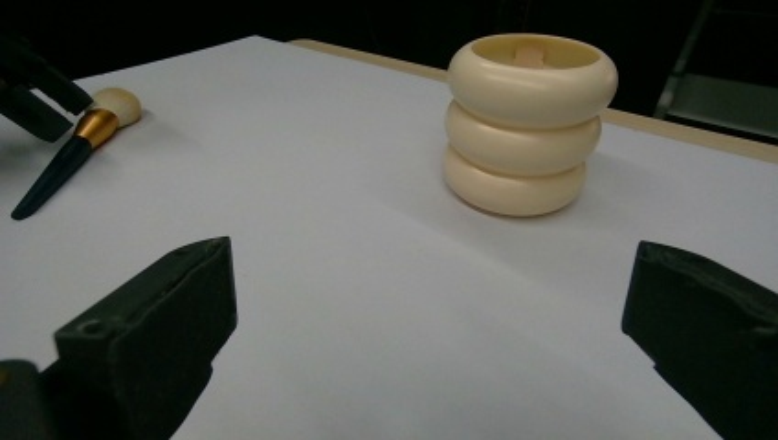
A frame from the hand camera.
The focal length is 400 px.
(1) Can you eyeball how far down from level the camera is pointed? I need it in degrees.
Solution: 39°
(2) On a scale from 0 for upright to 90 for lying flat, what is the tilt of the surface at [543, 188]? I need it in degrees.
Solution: 15°
